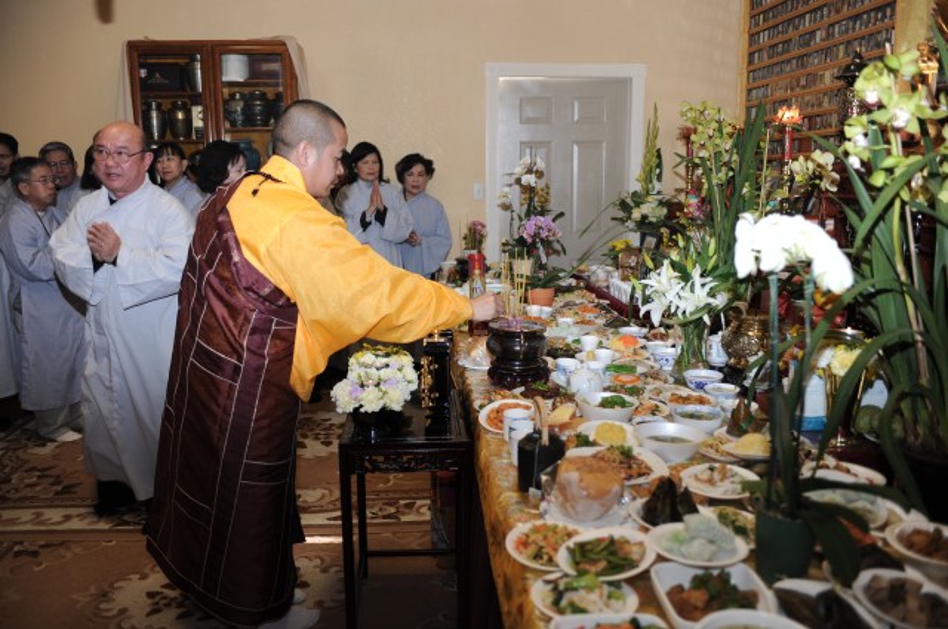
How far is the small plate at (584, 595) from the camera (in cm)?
108.9
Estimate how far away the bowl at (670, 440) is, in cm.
173.5
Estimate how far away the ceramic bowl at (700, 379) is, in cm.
223.3
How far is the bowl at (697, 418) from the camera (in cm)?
190.7
